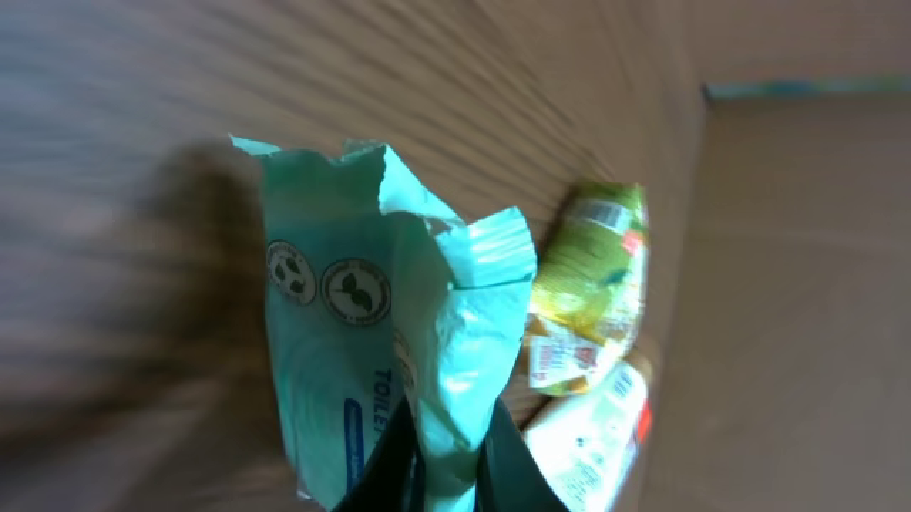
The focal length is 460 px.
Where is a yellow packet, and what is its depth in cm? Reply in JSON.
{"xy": [587, 306], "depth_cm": 25.7}
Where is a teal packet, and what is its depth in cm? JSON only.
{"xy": [400, 283], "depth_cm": 7.6}
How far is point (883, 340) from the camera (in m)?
0.56
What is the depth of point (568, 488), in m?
0.28
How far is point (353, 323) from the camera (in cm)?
9.3
